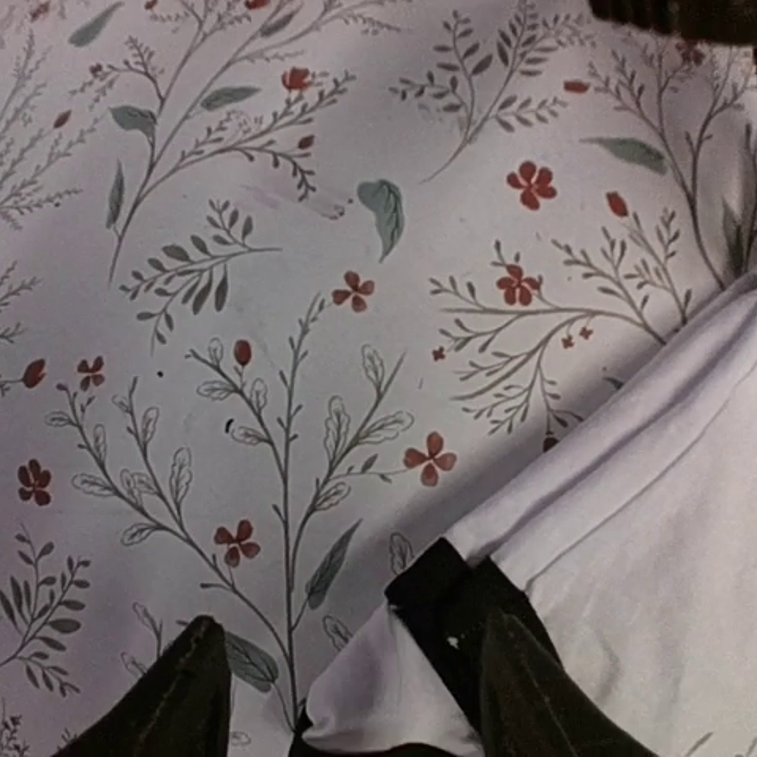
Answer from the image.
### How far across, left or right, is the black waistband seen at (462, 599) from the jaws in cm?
right by 2.5

